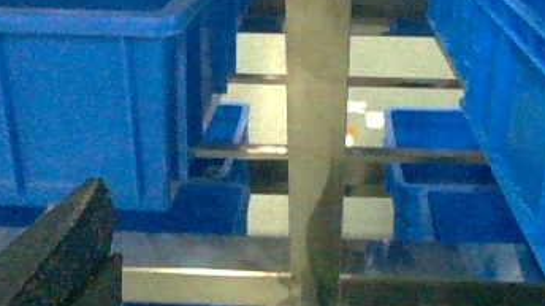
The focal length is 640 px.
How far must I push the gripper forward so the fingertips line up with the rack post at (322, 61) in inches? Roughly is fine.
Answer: 10
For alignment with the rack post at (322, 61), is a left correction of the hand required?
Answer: Yes.
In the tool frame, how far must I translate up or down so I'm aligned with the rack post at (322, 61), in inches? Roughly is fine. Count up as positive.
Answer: -5
